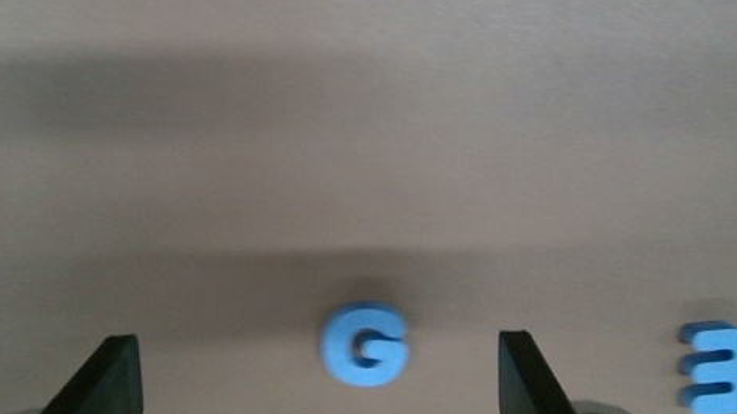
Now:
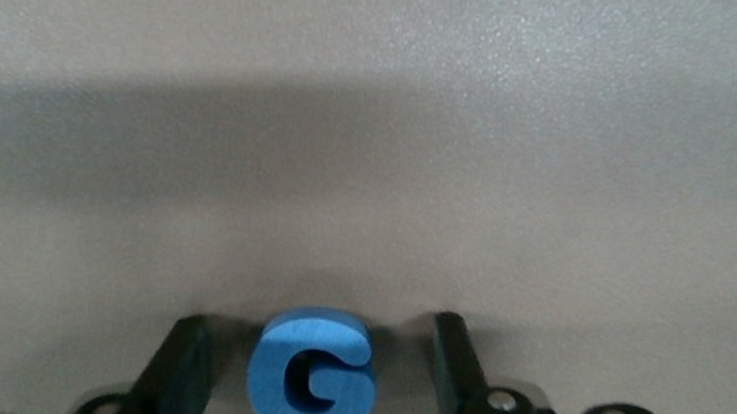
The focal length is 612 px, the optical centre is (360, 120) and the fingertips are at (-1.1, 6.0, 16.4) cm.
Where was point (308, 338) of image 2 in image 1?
[362, 321]
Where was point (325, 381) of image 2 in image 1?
[374, 348]
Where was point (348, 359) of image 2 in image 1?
[389, 333]
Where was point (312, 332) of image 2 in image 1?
[364, 317]
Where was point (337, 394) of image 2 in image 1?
[382, 355]
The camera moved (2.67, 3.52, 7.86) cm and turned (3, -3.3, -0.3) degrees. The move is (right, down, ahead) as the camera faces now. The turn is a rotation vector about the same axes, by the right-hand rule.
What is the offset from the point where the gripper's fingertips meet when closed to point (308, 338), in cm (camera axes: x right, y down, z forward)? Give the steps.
Same point in image 1: (362, 321)
Lens distortion: small
With the camera's turn undone = (362, 321) rotated by (-3, 3.3, 0.3) degrees = (397, 358)
Shift in x = 397 - 308 = 89 px
Pixels from centre = 397 - 360 = 37 px
Depth = (focal length · move right - pixels from centre · move ahead) / shift = (612 · 2.67 - 37 · 7.86) / 89 = (1634.04 - 290.82) / 89 = 1343.22 / 89 = 15.1 cm
Right of the camera = (x - centre x) · depth / focal length = (308 - 360) · 15.1 / 612 = -1.3 cm
Down from the camera = (y - centre y) · depth / focal length = (338 - 120) · 15.1 / 612 = 5.4 cm
Offset = (right, down, depth) - fingertips = (-1.3, 5.4, 15.1) - (-1.1, 6.0, 16.4) = (-0.2, -0.6, -1.3) cm
Between the fingers? yes
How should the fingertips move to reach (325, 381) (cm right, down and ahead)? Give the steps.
Same point in image 1: (374, 348)
Lens distortion: small
With the camera's turn undone = (374, 348) rotated by (-3, 3.3, 0.3) degrees = (409, 386)
Shift in x = 409 - 325 = 84 px
Pixels from centre = 409 - 360 = 49 px
Depth = (focal length · move right - pixels from centre · move ahead) / shift = (612 · 2.67 - 49 · 7.86) / 84 = (1634.04 - 385.14) / 84 = 1248.9 / 84 = 14.9 cm
Right of the camera = (x - centre x) · depth / focal length = (325 - 360) · 14.9 / 612 = -0.9 cm
Down from the camera = (y - centre y) · depth / focal length = (381 - 120) · 14.9 / 612 = 6.4 cm
Offset = (right, down, depth) - fingertips = (-0.9, 6.4, 14.9) - (-1.1, 6.0, 16.4) = (0.2, 0.4, -1.5) cm
Between the fingers? yes
